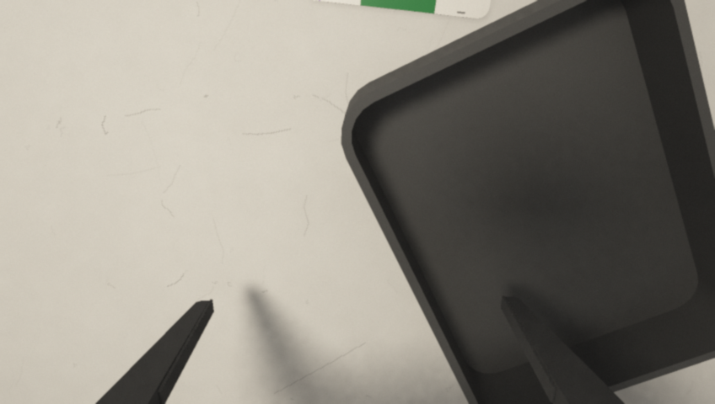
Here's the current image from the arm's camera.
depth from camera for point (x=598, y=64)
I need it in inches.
5.5 inches
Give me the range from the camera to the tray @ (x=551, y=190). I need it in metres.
0.154 metres
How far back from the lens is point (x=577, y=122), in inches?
5.8 inches
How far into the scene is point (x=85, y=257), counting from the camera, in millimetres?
169 millimetres
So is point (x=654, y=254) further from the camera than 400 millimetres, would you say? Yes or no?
no
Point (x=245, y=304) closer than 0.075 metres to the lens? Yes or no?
no
